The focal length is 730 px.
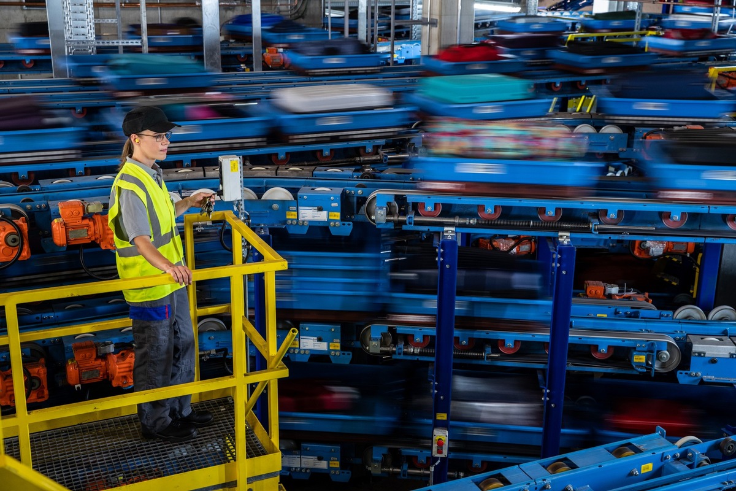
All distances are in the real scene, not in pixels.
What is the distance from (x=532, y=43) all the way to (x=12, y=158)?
8190 mm

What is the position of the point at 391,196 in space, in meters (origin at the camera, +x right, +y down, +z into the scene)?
(0.16, -0.34, 5.06)

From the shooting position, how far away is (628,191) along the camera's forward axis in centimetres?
535

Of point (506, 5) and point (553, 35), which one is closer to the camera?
point (553, 35)

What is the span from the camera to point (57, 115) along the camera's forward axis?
7.46 meters

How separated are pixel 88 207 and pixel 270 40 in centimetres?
1100

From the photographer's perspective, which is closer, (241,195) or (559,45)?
(241,195)

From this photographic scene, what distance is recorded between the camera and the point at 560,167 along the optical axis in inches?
191

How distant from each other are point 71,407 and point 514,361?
3.27 m

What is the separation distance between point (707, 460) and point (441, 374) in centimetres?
170

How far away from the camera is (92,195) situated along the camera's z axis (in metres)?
5.33

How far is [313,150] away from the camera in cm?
870

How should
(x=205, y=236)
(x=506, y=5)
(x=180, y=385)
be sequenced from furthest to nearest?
(x=506, y=5) → (x=205, y=236) → (x=180, y=385)

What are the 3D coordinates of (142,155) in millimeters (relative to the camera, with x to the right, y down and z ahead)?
(-1109, -442, 3570)

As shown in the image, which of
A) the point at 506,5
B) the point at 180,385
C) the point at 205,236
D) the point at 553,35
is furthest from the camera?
the point at 506,5

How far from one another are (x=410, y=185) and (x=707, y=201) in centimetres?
210

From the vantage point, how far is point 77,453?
3623 millimetres

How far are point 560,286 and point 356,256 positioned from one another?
1.58 meters

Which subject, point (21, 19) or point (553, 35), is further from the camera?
point (21, 19)

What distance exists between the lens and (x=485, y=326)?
535 cm

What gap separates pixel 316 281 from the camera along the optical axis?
554cm

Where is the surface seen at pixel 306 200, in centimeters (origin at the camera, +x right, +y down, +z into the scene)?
(-45, -33, 530)

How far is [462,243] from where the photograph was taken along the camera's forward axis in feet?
23.0
